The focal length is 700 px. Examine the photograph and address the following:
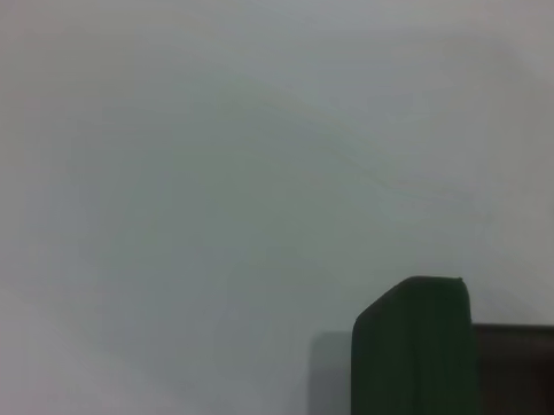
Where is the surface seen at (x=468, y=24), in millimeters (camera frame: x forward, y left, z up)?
(310, -82, 79)

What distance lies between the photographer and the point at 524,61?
301 millimetres

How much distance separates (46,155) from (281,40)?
0.117m

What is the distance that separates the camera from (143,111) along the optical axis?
1.018 feet

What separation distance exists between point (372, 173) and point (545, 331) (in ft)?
0.290

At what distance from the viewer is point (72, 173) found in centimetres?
30.2

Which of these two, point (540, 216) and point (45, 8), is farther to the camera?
point (45, 8)

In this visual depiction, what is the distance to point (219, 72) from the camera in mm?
314

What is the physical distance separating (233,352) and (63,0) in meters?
0.192

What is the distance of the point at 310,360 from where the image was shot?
10.36 inches

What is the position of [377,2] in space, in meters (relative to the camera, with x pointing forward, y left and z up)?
(0.319, -0.045, 0.091)

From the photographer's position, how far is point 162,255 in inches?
11.19

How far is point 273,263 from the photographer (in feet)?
0.914

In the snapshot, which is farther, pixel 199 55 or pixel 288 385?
pixel 199 55

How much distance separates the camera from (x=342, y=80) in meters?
0.306

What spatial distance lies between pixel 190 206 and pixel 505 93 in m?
0.138

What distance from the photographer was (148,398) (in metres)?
0.263

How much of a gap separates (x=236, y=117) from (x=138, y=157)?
4.6cm

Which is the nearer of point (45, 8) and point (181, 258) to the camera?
point (181, 258)

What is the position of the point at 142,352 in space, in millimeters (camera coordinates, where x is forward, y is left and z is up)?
(270, 53, -57)

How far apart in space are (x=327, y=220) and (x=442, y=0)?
11.4cm
